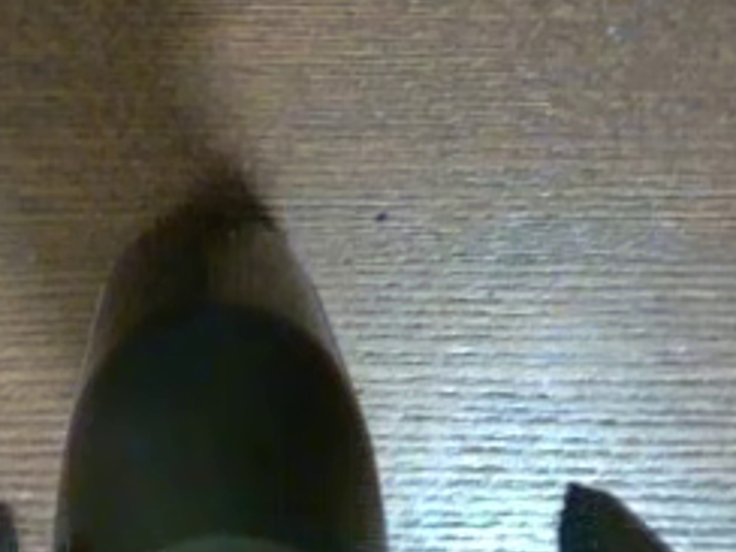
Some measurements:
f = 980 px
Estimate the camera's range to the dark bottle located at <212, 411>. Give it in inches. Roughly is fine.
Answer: 4 inches.
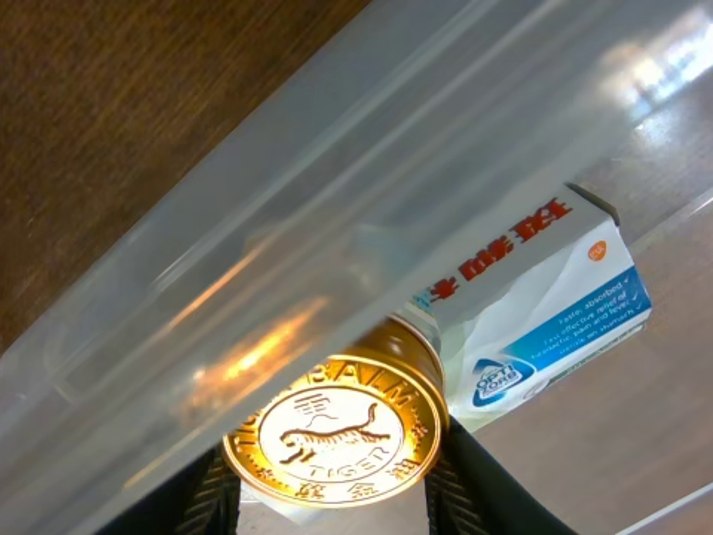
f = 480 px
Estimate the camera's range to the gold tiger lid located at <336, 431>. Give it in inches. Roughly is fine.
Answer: 3 inches.
